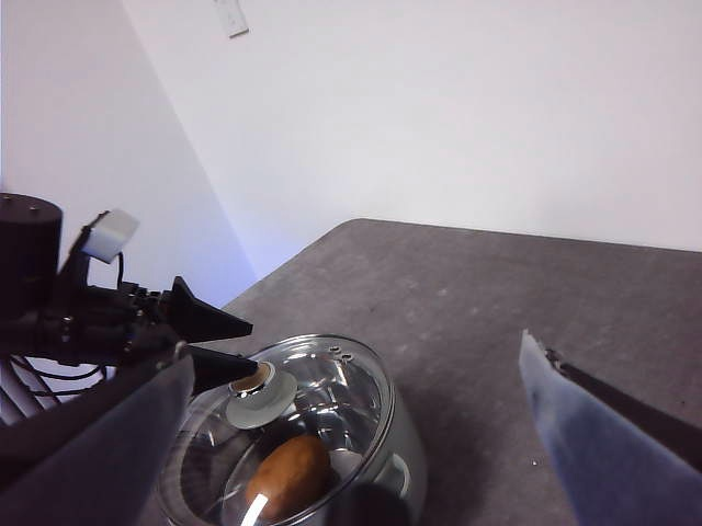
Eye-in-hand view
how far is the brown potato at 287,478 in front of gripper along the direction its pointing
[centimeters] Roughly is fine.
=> 24 cm.
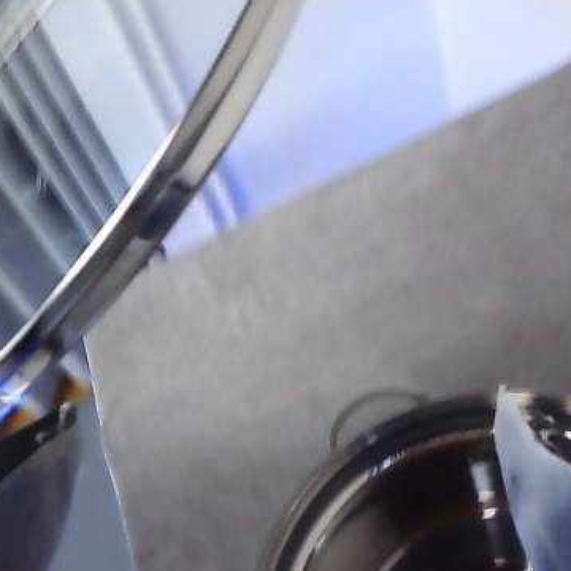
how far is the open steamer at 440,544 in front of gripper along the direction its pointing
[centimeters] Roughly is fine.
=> 22 cm.
